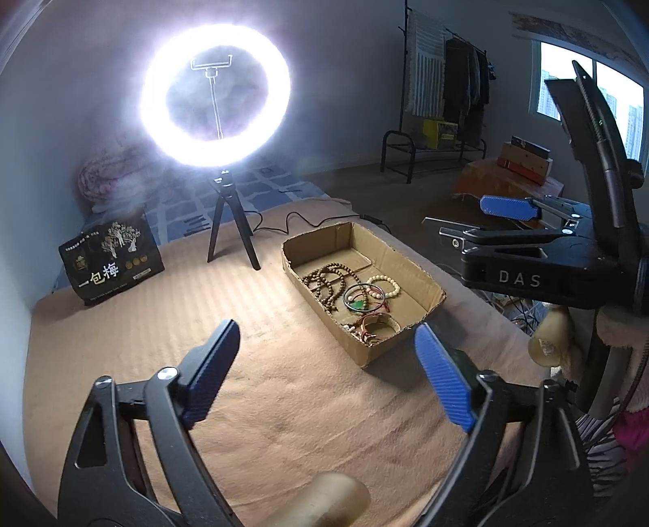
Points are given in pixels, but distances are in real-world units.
What is the distance between the point at (x=374, y=303) and the point at (x=238, y=406), measured point to point?
Roughly 0.269 m.

What's the distance from my viewpoint to the point at (x=395, y=271)?
Roughly 0.445 m.

How far is the point at (x=306, y=66) to the point at (x=311, y=108)?
Roughly 0.349 m.

camera to the point at (x=311, y=108) distance pls
Roughly 1.677 m.

I need to know if the point at (x=374, y=303) is closer than 0.89 m to the camera.
Yes.

distance the point at (x=354, y=264) and the point at (x=395, y=271)
Roughly 0.084 m.

Depth of the point at (x=290, y=112) from the viewer?
Roughly 1.622 m.

